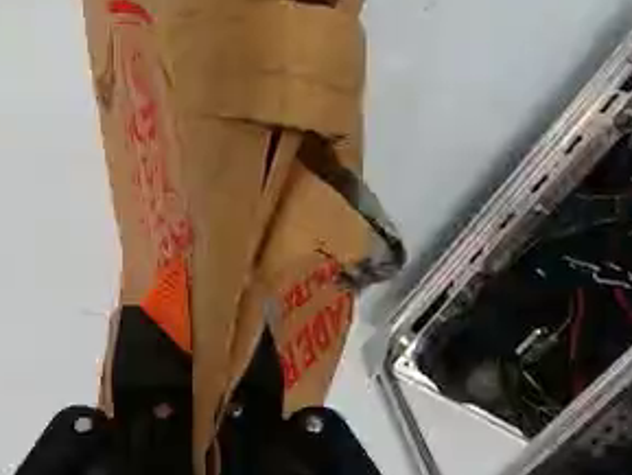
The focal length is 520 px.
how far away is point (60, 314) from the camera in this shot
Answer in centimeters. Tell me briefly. In camera coordinates, point (60, 314) has a depth of 67.3 centimetres.
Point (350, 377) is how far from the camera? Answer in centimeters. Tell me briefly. From the lens, point (350, 377) is about 80.0 centimetres away.
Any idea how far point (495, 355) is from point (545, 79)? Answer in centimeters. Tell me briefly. Point (495, 355) and point (545, 79) are 31.5 centimetres apart.
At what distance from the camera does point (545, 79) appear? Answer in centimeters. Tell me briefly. From the viewpoint of this photo, point (545, 79) is 65.5 centimetres away.
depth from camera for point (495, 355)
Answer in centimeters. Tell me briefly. Along the camera's viewing axis, point (495, 355) is 62.7 centimetres out.
